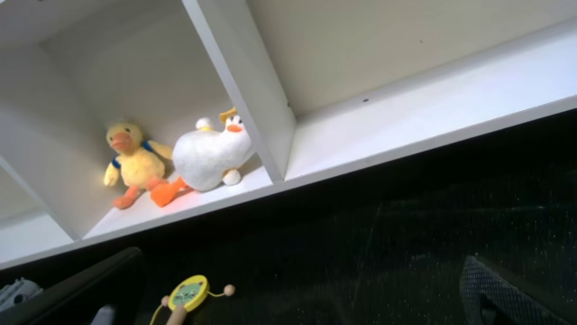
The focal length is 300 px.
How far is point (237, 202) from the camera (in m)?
0.343
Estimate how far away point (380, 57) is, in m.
0.429
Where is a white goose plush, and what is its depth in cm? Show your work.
Location: (211, 153)
Edges: (189, 133), (208, 189)
Apparent size = √((208 − 189)² + (189 − 133)²) = 59 px
Actual size ≈ 7.3 cm
Depth = focal length × actual size ÷ apparent size = 300 × 7.3 ÷ 59 = 37.1 cm
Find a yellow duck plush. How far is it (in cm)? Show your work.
Location: (137, 163)
Edges: (135, 199), (140, 129)
Apparent size = √((140 − 135)² + (199 − 129)²) = 70 px
Actual size ≈ 11.0 cm
Depth = focal length × actual size ÷ apparent size = 300 × 11.0 ÷ 70 = 47.1 cm
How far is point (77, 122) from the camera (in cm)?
45.5
